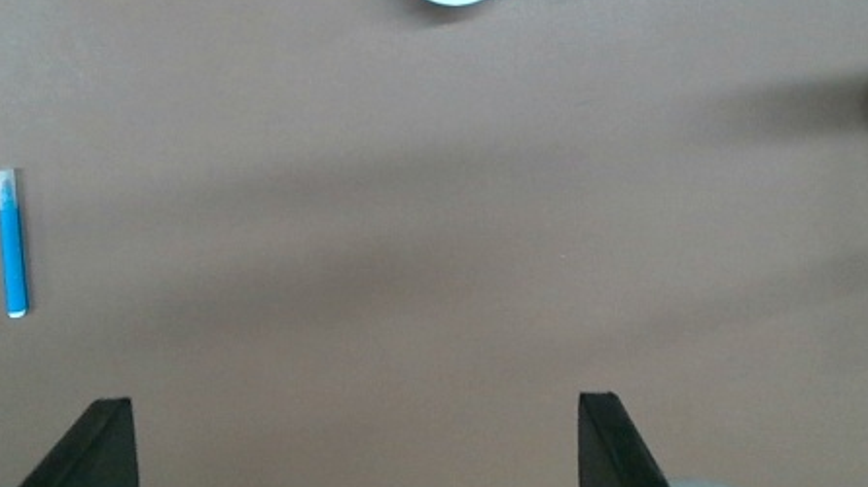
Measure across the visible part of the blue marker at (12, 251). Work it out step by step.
Real size ≈ 12.9 cm
Edge pixels: (5, 170), (18, 316)
Size in pixels = √((18 - 5)² + (316 - 170)²) = 147 px
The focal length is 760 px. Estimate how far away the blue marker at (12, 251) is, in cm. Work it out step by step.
Distance = focal length × real size / size in pixels = 760 × 12.9 / 147 = 66.7 cm
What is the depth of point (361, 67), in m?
0.619
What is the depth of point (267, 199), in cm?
63.9
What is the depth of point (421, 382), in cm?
65.0
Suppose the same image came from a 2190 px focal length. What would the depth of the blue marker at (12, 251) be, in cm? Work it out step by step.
Distance = focal length × real size / size in pixels = 2190 × 12.9 / 147 = 192.2 cm
